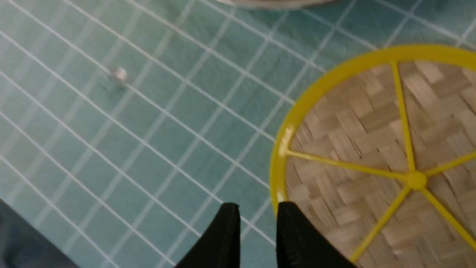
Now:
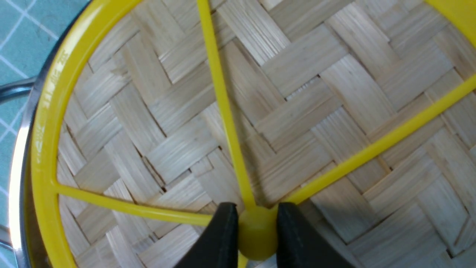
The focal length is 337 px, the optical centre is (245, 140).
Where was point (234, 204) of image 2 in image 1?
on the gripper
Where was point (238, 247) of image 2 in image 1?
on the gripper
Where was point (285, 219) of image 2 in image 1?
on the gripper
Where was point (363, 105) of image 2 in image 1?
out of view
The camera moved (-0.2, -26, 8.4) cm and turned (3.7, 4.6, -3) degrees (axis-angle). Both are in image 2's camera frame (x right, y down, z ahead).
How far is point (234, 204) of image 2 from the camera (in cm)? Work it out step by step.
Same point in image 1: it moves with the camera, so can't triangulate
Estimated depth ≈ 11.4 cm
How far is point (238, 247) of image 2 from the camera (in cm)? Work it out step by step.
Same point in image 1: it moves with the camera, so can't triangulate
Estimated depth ≈ 10.4 cm
